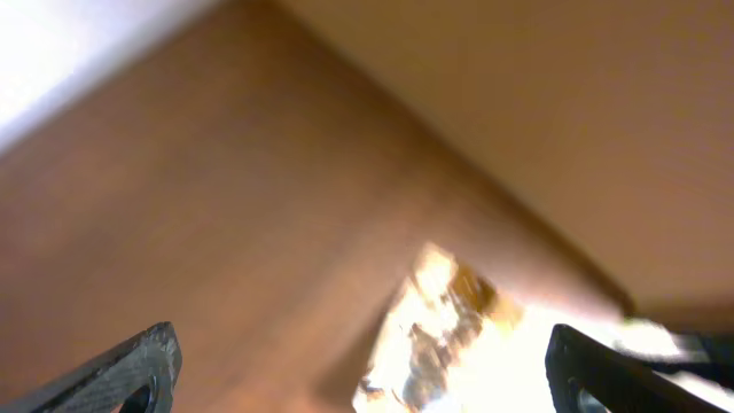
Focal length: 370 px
Prompt: Does the spot at x=88, y=88 sit beyond the 23 centimeters mark from the camera? Yes or no?
Response: Yes.

Prompt: What's the additional depth of the spot at x=192, y=205 compared with the spot at x=670, y=395? Give it in cm.
Response: ~41.5 centimeters.

Prompt: From where the camera stands, is the spot at x=705, y=194 or the spot at x=82, y=149 closer?
Response: The spot at x=705, y=194.

Prompt: Depth to the spot at x=107, y=40, please. Give it in cm.
Response: ~49.9 centimeters.

Prompt: Find the depth of the spot at x=725, y=278. Give it in cm.
Response: ~43.7 centimeters.

Prompt: What's the spatial distance between the spot at x=88, y=88 and the spot at x=705, y=194? Give it in cm.
Response: ~74.3 centimeters.

